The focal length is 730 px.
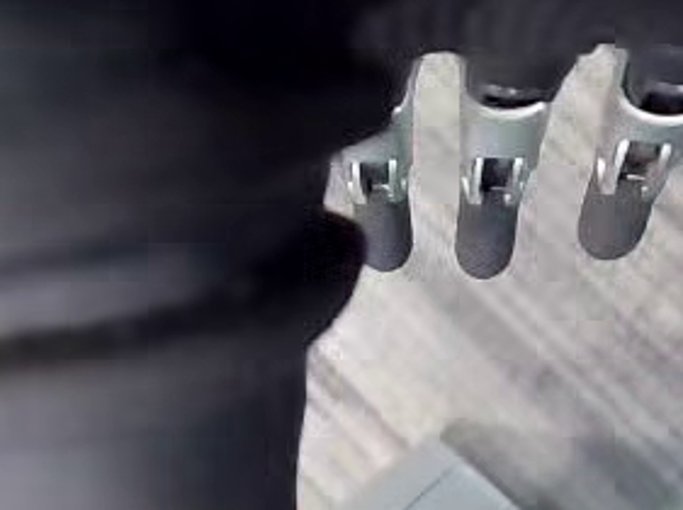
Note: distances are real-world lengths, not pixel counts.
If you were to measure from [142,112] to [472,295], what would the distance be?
438mm

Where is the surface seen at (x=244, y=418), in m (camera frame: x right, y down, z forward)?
(-0.007, 0.012, 0.054)

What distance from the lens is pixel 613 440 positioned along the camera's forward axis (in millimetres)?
435

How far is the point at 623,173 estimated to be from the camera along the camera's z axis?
0.480 feet

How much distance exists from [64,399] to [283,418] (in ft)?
0.056

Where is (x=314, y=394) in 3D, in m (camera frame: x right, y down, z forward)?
(-0.021, 0.108, 0.562)

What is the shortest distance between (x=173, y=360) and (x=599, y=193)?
130mm

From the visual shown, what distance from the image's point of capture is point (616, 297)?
1.370 feet

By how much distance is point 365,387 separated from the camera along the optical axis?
533 mm

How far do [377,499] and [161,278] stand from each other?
1.292 feet

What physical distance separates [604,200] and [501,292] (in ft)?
1.005

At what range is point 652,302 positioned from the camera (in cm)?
40.7

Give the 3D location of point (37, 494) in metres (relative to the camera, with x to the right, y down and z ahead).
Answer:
(-0.020, 0.016, 0.050)

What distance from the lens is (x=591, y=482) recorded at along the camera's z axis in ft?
1.473

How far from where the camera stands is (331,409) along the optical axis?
0.555m

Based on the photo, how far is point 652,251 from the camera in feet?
1.319

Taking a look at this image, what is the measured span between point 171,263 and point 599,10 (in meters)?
0.049

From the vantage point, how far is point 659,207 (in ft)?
1.297
